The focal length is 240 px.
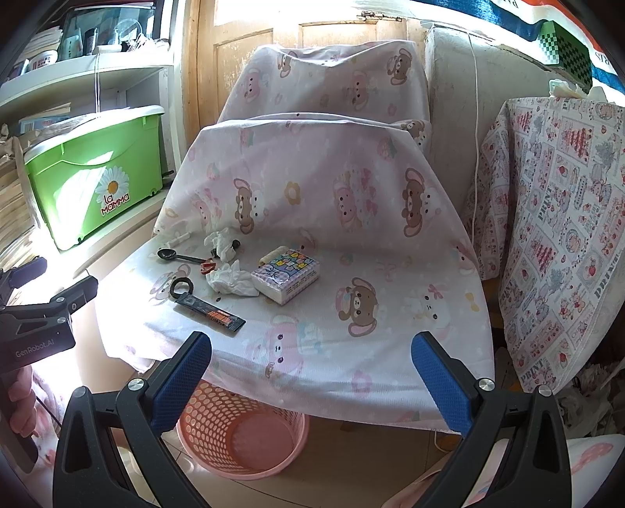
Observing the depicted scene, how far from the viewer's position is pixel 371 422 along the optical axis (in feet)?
0.592

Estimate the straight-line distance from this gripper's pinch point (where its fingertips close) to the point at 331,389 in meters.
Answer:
0.098

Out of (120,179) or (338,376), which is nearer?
(338,376)

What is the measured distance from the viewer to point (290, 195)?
1.116 ft

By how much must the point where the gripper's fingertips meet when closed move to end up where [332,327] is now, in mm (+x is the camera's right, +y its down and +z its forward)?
(20, 32, 121)

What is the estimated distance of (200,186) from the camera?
365 millimetres

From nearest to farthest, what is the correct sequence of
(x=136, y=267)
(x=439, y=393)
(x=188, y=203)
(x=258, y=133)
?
(x=439, y=393)
(x=258, y=133)
(x=136, y=267)
(x=188, y=203)

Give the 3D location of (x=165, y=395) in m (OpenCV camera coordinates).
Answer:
(-0.051, 0.046, 0.062)

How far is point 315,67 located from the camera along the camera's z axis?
367 mm

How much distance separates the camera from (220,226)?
0.403 m

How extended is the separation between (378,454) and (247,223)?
59.3 centimetres

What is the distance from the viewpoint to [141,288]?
0.295 metres

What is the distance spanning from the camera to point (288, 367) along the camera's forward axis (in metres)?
0.208

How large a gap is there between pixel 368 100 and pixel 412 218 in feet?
0.942

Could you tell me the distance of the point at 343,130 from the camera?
10.89 inches

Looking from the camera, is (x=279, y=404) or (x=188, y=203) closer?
(x=279, y=404)

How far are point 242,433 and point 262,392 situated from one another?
42.5cm

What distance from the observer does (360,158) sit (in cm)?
29.2

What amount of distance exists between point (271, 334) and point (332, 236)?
179mm

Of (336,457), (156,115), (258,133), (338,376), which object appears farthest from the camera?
(156,115)

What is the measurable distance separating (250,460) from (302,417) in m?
0.247

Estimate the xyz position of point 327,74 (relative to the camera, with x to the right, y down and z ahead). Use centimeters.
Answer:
(3.0, -37.5, 36.9)

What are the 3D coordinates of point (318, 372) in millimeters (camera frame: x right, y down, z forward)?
(5, 100, 205)

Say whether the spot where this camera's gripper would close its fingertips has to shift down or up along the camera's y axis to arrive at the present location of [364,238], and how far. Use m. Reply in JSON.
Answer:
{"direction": "up", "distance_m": 0.073}

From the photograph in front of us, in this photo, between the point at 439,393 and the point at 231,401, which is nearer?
the point at 439,393

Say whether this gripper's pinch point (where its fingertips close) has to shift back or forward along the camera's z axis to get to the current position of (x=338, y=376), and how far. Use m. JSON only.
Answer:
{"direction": "forward", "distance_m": 0.072}

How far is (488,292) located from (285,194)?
43.6 centimetres
